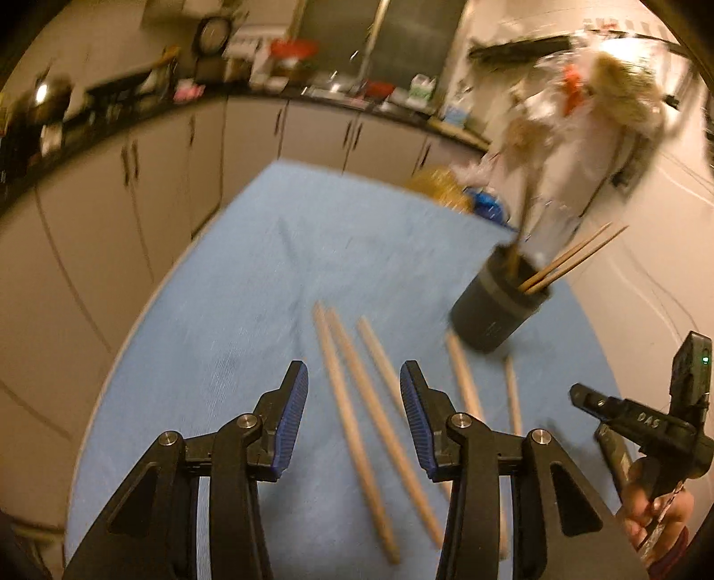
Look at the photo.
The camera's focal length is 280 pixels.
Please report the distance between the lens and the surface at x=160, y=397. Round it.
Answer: approximately 6 inches
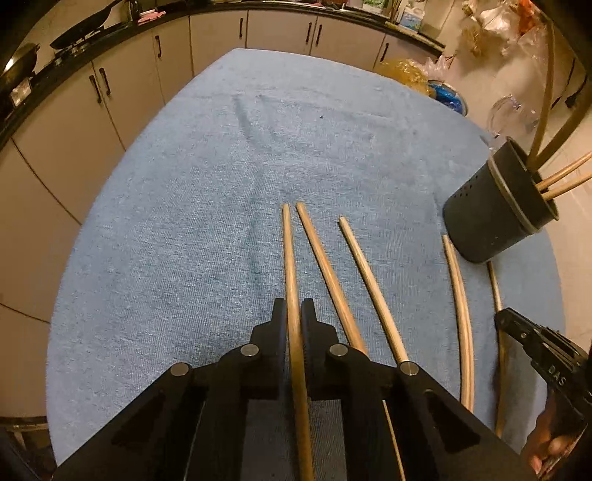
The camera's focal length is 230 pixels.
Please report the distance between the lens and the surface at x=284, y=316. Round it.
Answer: approximately 4 inches
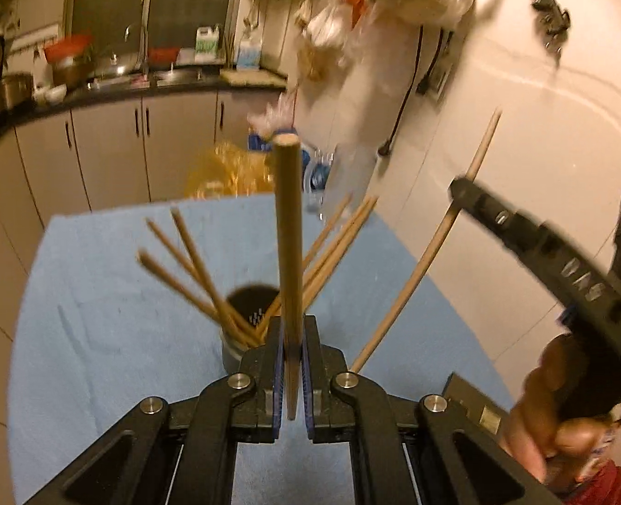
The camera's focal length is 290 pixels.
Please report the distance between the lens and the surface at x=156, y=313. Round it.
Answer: approximately 13 inches
